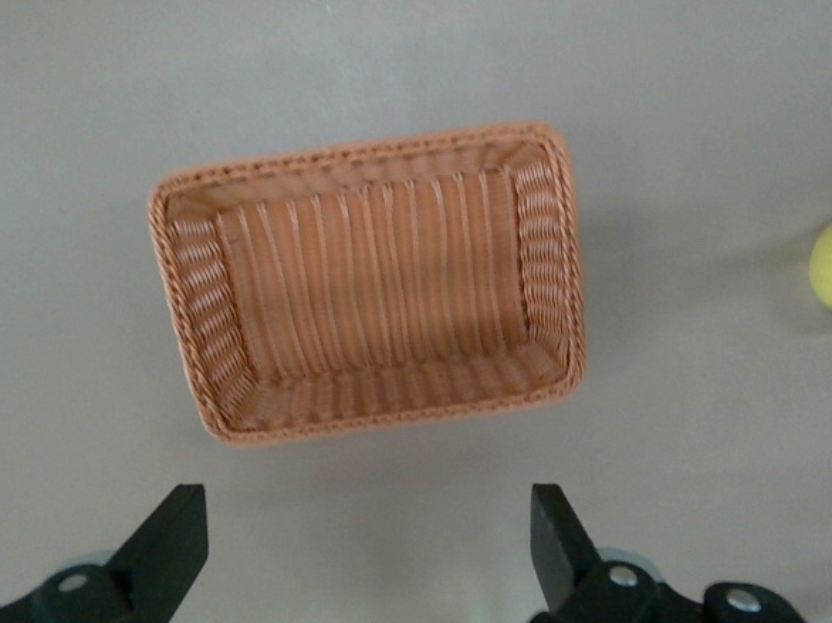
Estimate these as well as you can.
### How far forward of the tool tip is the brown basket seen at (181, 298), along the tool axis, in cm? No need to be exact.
About 29 centimeters

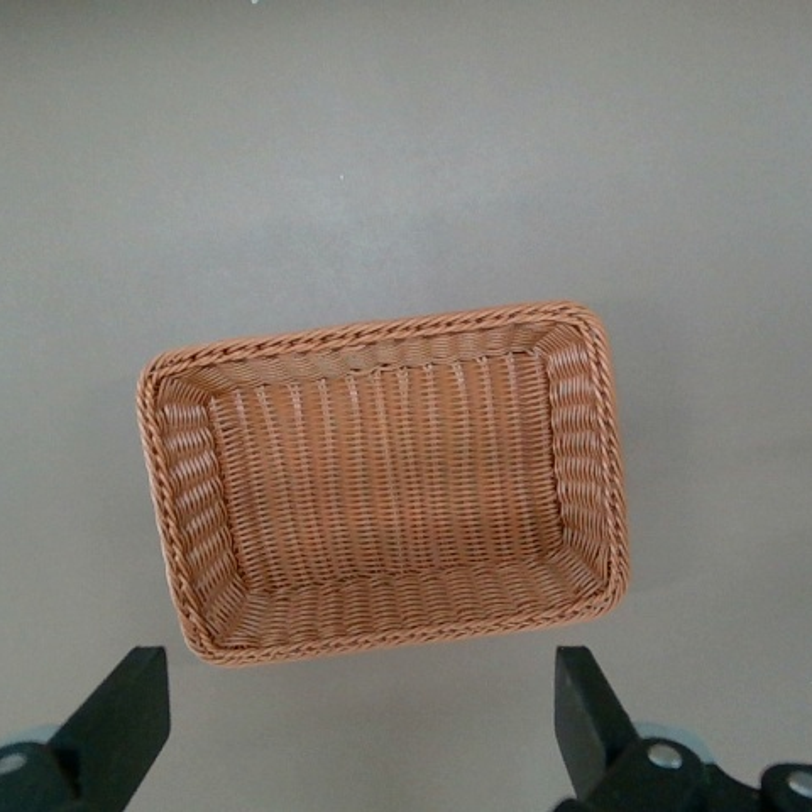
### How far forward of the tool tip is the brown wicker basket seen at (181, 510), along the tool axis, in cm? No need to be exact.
About 32 centimeters

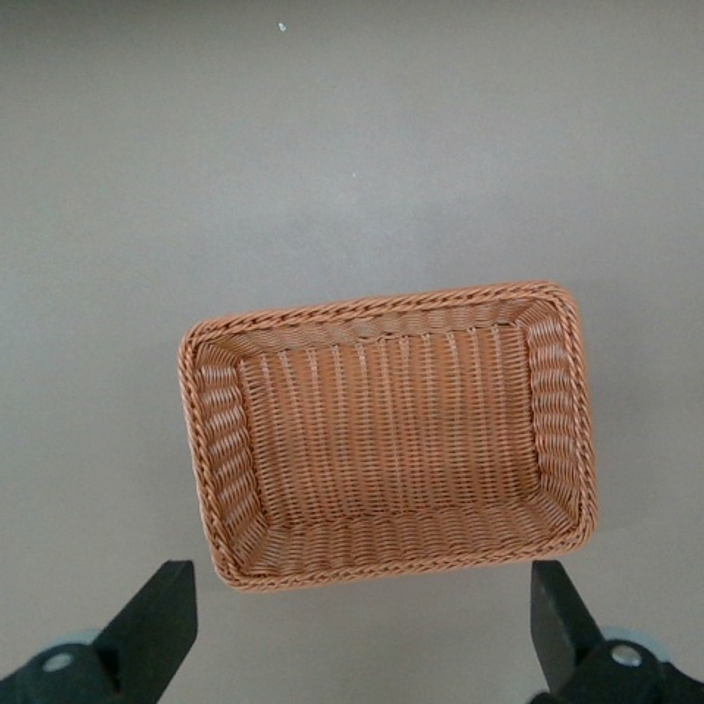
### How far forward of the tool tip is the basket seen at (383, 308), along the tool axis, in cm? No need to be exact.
About 32 centimeters

